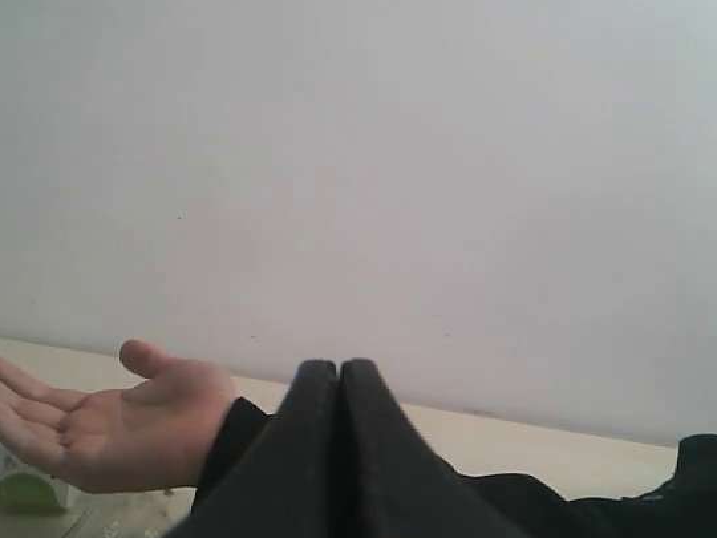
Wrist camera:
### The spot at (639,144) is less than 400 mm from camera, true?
Nope

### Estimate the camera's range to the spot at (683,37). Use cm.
Around 64.2 cm

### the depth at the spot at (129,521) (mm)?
Around 482 mm

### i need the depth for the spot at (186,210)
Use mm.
Around 689 mm

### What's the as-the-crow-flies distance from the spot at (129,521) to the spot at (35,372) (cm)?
Around 25.9 cm

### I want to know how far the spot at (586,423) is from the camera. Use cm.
Around 76.9 cm

